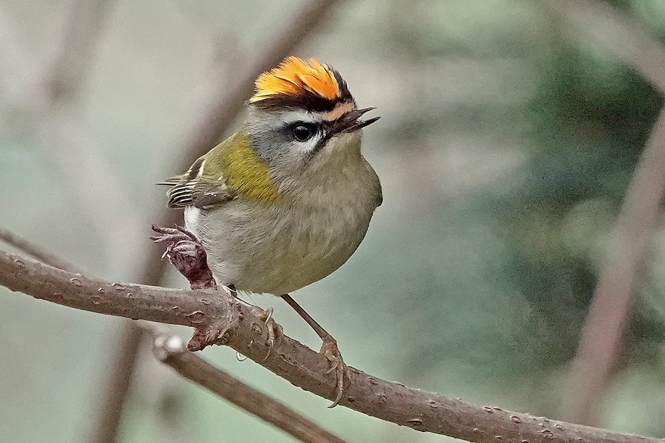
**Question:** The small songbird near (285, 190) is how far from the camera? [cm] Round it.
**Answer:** 25

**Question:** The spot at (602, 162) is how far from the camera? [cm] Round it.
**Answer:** 26

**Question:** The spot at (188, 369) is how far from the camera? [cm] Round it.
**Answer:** 20

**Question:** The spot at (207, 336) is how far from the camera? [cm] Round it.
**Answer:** 19

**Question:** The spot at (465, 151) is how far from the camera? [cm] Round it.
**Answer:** 29

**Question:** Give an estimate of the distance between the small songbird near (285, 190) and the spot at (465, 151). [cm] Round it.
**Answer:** 6

